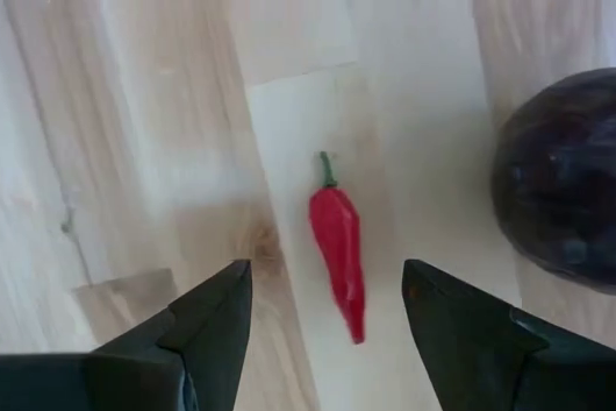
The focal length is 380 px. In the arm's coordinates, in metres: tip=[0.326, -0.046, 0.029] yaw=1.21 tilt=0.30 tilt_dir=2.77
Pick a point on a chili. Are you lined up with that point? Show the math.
Chili: pixel (338, 248)
Going straight down, the gripper lands at: (320, 261)
Offset right in the image ~ 0.005 m
Offset up in the image ~ 0.005 m
Image right, in the arm's axes = (cos(yaw), sin(yaw)) = (cos(1.21), sin(1.21)) = (0.353, 0.936)
Image up, in the arm's axes = (-sin(yaw), cos(yaw)) = (-0.936, 0.353)
Move = offset right * image right + offset up * image up = 0.005 * (0.353, 0.936) + 0.005 * (-0.936, 0.353) = (-0.003, 0.006) m
Goal = tip + move = (0.326, -0.046) + (-0.003, 0.006) = (0.323, -0.040) m
Distance to move = sqrt((-0.003)**2 + 0.006**2) = 0.007 m
Lined up (within 0.02 m)? 0.007 < 0.02, so yes
